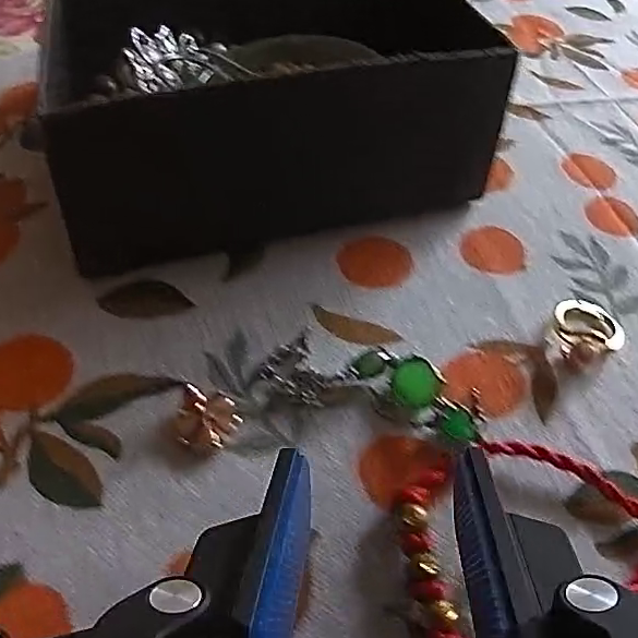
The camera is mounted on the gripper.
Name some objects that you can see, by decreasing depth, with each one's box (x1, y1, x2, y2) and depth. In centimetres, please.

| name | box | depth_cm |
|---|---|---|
| silver jewelry | [110, 25, 254, 94] | 19.7 |
| gold ring | [550, 299, 625, 369] | 17.7 |
| silver jewelry | [246, 330, 363, 408] | 16.4 |
| rose gold flower jewelry | [170, 383, 244, 456] | 14.7 |

